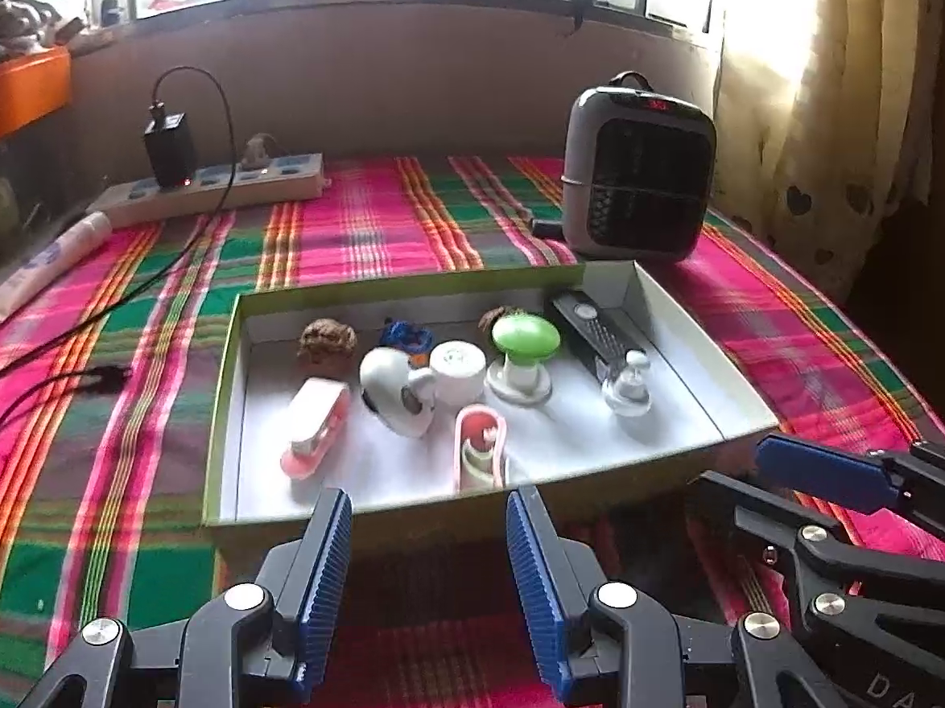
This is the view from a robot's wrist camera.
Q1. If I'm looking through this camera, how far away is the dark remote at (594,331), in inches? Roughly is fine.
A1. The depth of the dark remote at (594,331) is 10 in.

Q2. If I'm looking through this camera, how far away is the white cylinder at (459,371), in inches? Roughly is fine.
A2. The depth of the white cylinder at (459,371) is 9 in.

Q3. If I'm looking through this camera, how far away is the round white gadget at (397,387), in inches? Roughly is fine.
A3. The depth of the round white gadget at (397,387) is 8 in.

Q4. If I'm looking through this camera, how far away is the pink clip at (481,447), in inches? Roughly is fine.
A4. The depth of the pink clip at (481,447) is 8 in.

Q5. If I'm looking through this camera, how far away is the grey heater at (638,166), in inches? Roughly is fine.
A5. The depth of the grey heater at (638,166) is 12 in.

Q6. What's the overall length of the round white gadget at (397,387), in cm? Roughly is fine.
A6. A ruler laid along the round white gadget at (397,387) would read about 4 cm.

